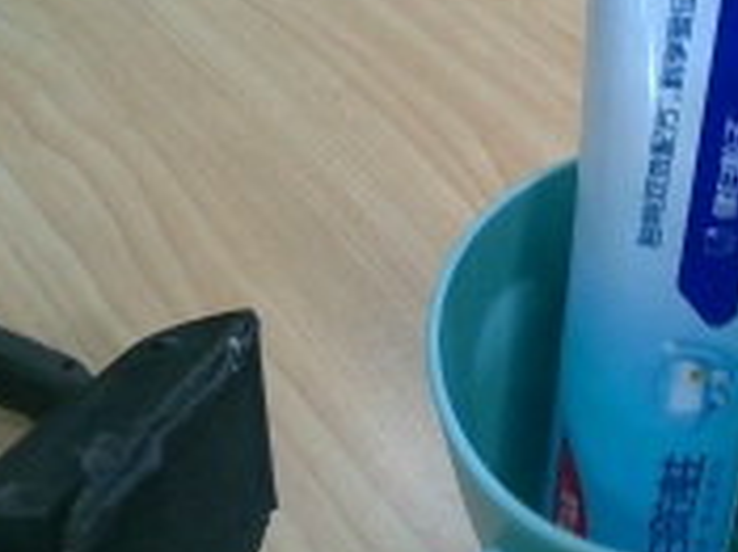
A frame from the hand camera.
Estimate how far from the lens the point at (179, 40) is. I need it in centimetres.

About 41 cm.

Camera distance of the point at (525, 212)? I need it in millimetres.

About 166 mm.

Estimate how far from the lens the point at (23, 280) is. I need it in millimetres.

About 324 mm.

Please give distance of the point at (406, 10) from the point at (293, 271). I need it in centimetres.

About 15 cm.

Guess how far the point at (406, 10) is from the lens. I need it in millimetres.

About 398 mm.

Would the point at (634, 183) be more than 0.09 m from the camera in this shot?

Yes.

